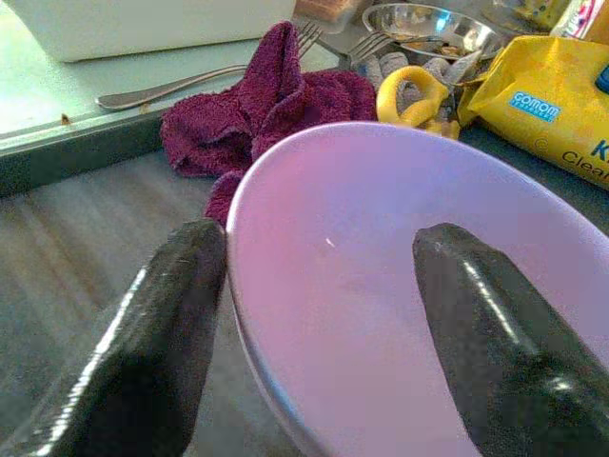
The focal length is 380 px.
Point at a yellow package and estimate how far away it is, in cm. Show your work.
Position in the image: (538, 97)
Endpoints: (531, 151), (580, 41)
Size in pixels = sqrt((580 - 531)**2 + (151 - 41)**2) = 120 px
Actual size ~ 7.5 cm
Depth = focal length * actual size / size in pixels = 380 * 7.5 / 120 = 23.8 cm
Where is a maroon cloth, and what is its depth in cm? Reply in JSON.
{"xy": [214, 133], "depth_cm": 21.5}
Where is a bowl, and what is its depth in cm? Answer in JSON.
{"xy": [463, 35], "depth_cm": 37.0}
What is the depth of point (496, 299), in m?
0.063
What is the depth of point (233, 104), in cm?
22.0
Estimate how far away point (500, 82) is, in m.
0.236
